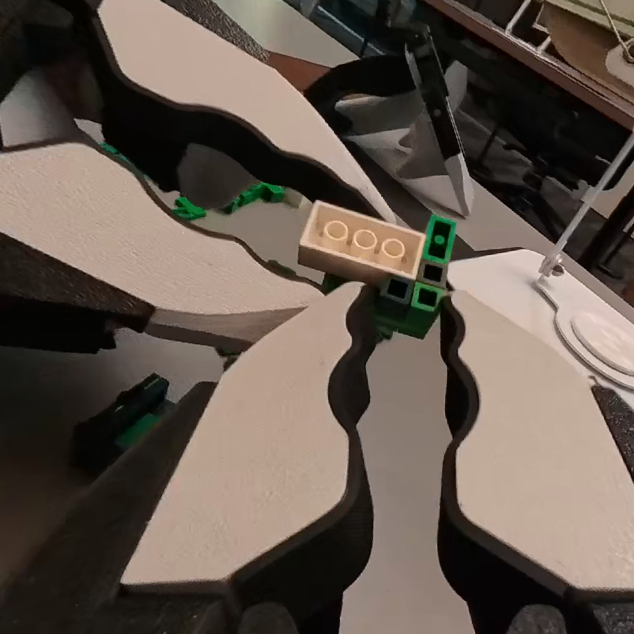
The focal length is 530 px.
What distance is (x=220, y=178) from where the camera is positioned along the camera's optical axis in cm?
17.5

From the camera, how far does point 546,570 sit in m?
0.060

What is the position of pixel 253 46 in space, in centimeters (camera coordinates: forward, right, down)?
(15.0, -1.5, -7.3)

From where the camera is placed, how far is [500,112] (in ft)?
6.279

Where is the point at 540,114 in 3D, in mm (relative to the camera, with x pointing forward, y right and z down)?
(1593, 719, -644)

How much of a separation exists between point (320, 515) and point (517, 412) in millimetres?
37

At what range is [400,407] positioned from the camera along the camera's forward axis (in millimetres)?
238

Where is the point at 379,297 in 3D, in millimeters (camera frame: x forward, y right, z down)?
(139, 18, -5)

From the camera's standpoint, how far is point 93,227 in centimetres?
12.2

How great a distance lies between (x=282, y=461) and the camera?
8.0cm

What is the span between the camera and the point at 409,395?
247 millimetres

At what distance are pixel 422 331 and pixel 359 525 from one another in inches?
3.13

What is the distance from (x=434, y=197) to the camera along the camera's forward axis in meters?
0.465

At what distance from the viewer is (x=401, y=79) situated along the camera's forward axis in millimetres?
439
